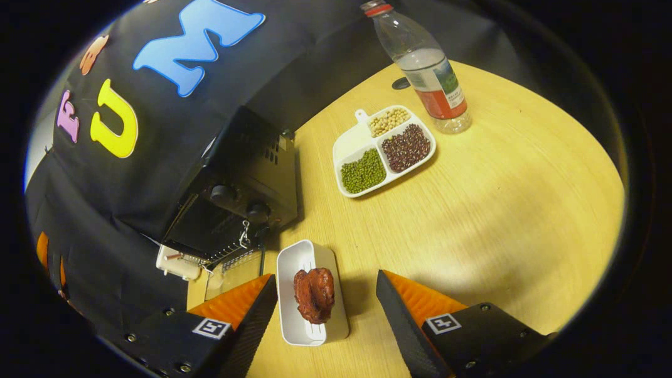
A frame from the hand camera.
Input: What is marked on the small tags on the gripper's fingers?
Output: Each tag has a black-and-white square pattern on it.
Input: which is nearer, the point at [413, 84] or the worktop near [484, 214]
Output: worktop near [484, 214]
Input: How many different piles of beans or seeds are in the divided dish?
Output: Three
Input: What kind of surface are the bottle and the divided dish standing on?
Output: A pale wooden table
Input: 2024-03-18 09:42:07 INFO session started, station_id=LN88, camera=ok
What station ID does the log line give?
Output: LN88
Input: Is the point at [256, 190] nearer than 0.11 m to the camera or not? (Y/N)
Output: N
